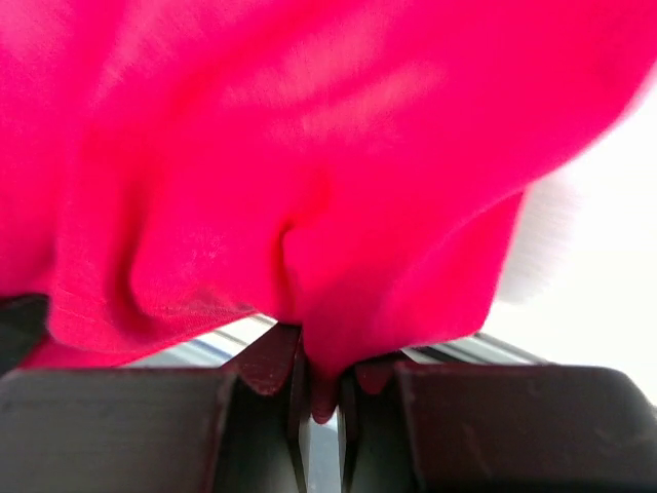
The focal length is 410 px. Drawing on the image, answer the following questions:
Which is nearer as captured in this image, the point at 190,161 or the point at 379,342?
the point at 379,342

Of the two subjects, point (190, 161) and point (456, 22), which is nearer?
point (456, 22)

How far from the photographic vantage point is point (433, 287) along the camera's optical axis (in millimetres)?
99

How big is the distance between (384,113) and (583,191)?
0.222ft

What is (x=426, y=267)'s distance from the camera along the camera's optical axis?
3.84 inches

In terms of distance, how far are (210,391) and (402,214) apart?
72 mm

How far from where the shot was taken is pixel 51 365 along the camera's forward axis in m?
0.144

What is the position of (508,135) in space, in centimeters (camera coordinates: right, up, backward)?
(4.3, 2.6, -9.5)

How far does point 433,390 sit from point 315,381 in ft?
0.213

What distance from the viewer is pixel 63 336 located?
0.143 meters

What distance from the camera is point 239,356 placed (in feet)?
0.286

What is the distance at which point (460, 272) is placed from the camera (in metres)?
0.100

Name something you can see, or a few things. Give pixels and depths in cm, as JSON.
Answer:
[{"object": "red shirt", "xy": [309, 154], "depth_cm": 10.7}]

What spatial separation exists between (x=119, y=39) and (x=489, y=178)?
109mm

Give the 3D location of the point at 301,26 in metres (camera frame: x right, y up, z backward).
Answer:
(-0.006, 0.053, -0.097)

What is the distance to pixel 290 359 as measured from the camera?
0.273ft

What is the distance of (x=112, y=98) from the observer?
0.121 meters
